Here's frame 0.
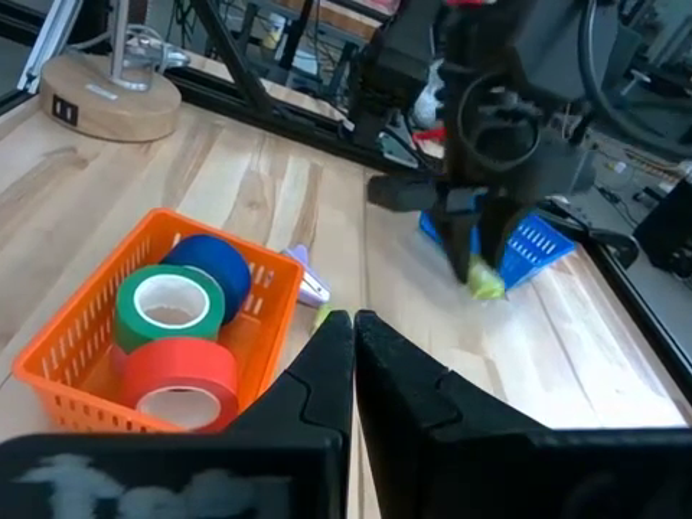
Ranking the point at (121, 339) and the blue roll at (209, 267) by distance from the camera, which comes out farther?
the blue roll at (209, 267)
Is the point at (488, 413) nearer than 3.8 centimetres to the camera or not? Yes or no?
no
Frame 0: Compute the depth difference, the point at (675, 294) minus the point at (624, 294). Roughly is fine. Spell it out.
two hundred twenty-seven centimetres
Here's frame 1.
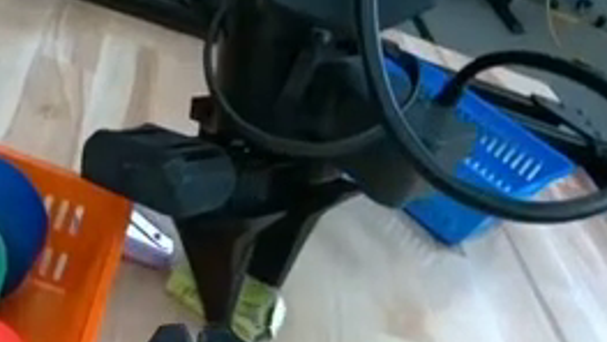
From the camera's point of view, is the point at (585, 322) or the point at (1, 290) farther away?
the point at (585, 322)
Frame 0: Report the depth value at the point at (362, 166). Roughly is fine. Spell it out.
sixty-three centimetres
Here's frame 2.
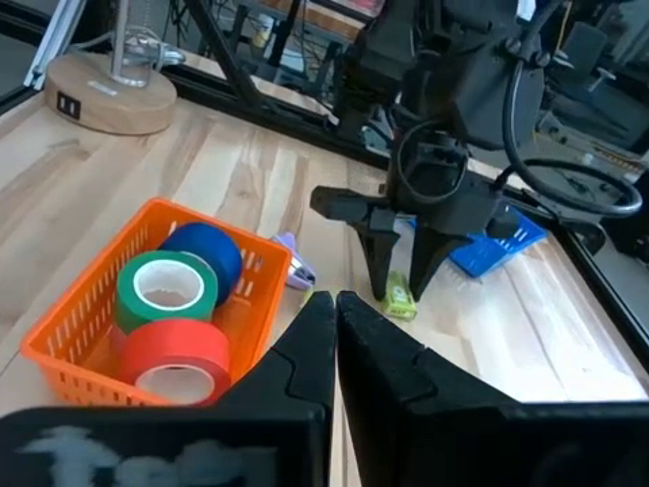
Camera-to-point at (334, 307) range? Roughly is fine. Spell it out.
ten centimetres
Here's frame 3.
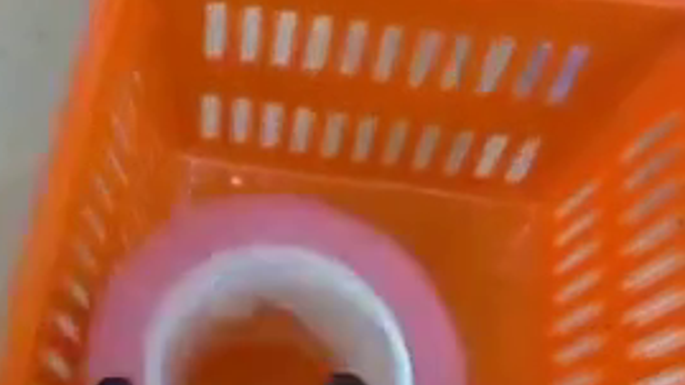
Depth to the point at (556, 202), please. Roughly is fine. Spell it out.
twenty centimetres
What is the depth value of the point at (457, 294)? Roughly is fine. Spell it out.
nineteen centimetres
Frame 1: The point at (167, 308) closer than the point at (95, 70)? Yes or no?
yes
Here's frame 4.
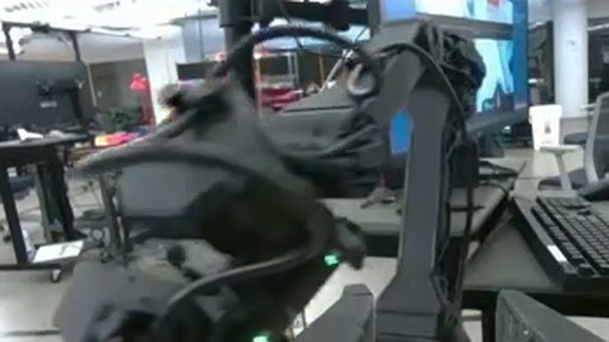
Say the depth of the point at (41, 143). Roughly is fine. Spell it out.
three hundred ninety-four centimetres
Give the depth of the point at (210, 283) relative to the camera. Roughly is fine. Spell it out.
thirty centimetres
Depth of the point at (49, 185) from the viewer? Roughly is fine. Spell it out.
four hundred twenty-eight centimetres
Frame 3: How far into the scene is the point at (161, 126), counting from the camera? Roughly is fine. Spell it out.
nineteen centimetres
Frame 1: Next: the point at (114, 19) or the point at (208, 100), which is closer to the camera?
the point at (208, 100)
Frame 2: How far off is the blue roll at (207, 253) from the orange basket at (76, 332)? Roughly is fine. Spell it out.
nine centimetres
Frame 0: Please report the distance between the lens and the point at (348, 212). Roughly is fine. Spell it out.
fifty-two centimetres
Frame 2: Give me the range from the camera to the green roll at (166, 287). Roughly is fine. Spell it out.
twenty-seven centimetres
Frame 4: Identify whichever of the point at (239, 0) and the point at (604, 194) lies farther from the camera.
the point at (604, 194)
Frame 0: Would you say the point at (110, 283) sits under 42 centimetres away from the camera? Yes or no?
yes
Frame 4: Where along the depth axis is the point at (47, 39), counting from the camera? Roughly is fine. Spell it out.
five hundred forty centimetres
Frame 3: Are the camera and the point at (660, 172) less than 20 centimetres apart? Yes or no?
yes
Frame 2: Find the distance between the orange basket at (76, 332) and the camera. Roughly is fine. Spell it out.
twenty-four centimetres
